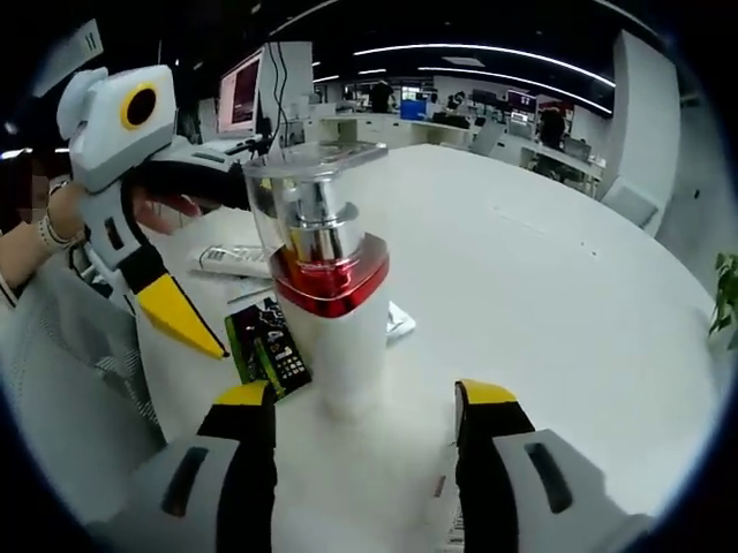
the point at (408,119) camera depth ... 225.6 centimeters.
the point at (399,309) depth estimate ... 23.3 centimeters.
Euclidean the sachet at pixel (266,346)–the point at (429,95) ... 559.7 centimeters.
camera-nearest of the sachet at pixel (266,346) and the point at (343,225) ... The point at (343,225).
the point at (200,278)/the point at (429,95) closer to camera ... The point at (200,278).
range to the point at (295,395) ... 16.8 centimeters.
